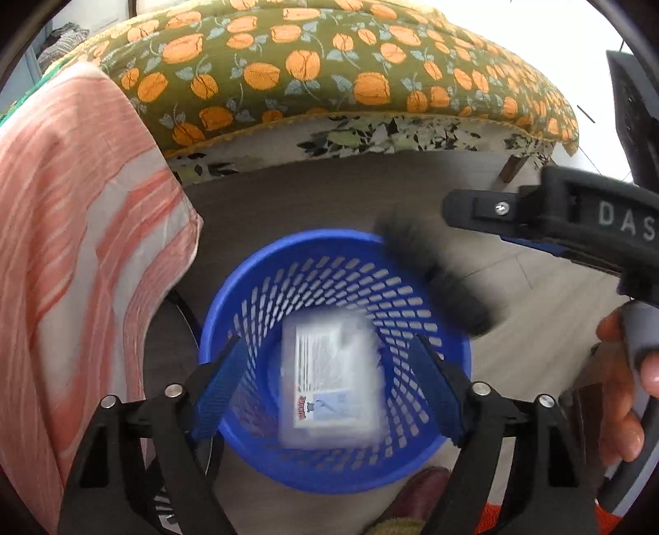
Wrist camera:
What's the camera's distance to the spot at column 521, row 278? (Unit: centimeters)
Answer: 58.2 cm.
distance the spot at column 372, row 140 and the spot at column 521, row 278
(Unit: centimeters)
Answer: 57.1 cm.
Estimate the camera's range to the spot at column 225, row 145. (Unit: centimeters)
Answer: 34.2 cm.
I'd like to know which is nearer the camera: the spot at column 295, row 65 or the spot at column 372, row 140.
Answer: The spot at column 295, row 65.
